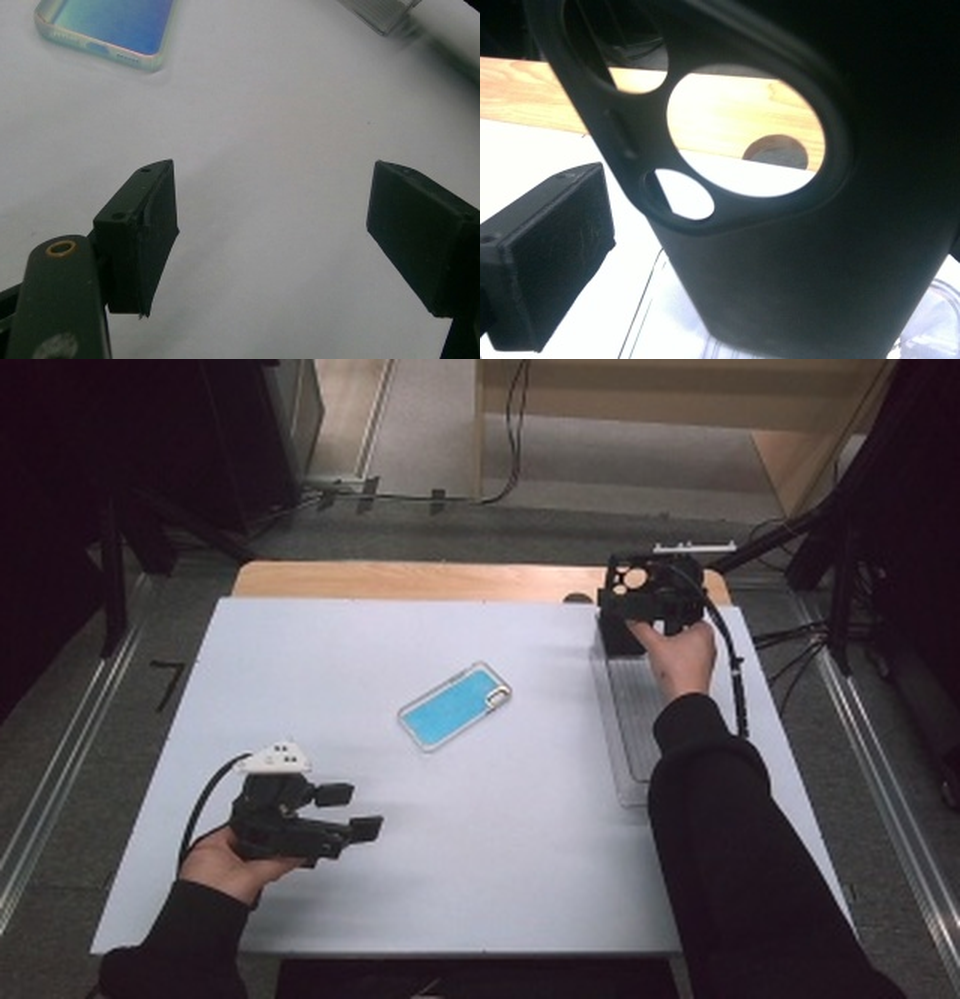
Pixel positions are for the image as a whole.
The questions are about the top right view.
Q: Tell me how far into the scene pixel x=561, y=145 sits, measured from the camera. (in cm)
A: 27.4 cm
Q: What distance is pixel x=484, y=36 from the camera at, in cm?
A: 132.8 cm
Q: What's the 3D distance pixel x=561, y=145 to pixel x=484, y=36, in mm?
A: 1409 mm
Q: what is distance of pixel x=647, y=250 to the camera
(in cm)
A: 20.2 cm
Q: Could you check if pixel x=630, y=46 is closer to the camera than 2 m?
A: yes
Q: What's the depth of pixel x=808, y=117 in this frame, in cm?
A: 25.1 cm
